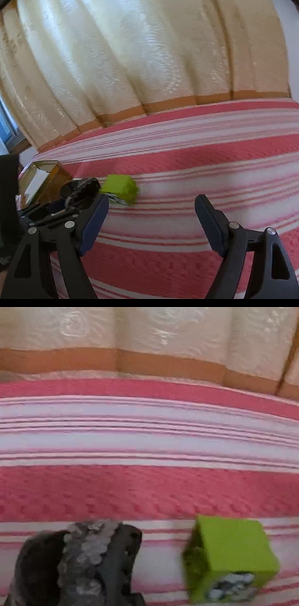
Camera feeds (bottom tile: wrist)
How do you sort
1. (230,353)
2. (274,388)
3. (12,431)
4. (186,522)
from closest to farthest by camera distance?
(186,522), (12,431), (230,353), (274,388)

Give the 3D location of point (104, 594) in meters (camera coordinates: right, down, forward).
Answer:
(-0.014, 0.046, 0.089)

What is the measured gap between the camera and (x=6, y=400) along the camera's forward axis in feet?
0.881

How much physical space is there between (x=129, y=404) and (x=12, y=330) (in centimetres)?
15.6

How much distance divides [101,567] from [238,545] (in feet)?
0.218

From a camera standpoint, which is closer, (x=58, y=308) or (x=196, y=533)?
(x=196, y=533)

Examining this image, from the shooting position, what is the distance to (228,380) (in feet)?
1.330

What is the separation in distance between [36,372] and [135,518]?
0.768ft

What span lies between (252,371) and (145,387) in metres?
0.177

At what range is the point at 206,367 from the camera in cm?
38.2

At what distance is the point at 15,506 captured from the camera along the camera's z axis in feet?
0.519

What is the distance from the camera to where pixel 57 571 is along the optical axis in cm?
9.6

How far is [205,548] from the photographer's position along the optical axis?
0.124 metres

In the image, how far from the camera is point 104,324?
1.003ft

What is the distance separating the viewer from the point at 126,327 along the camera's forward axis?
33.0cm

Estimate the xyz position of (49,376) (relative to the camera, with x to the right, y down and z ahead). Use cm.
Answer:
(-11.1, -9.9, 32.2)

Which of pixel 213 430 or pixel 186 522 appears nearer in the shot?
pixel 186 522

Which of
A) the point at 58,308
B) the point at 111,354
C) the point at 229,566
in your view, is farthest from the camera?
the point at 111,354

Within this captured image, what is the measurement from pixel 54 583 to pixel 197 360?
1.136 ft

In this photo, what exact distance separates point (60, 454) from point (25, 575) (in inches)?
5.28

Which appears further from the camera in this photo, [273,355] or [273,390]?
[273,390]

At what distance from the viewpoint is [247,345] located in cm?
37.8

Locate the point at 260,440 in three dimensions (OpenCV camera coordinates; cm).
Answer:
(11.7, -2.2, 29.4)
